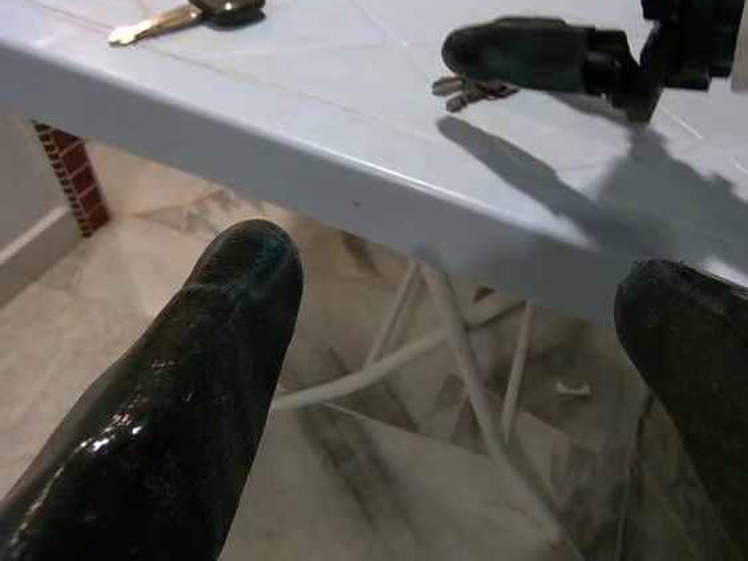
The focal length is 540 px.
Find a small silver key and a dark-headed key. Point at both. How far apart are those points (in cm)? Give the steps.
Small silver key: pixel (461, 95), depth ≈ 25.4 cm
Dark-headed key: pixel (226, 1), depth ≈ 26.3 cm
Gap across the image ≈ 12.4 cm
Depth gap = 26.3 − 25.4 = 0.9 cm
Straight-line distance = √(gap across the image² + depth gap²) = √(12.4² + 0.9²) = 12.4 cm
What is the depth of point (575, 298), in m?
0.205
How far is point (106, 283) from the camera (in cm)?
99.0
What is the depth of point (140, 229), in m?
1.080
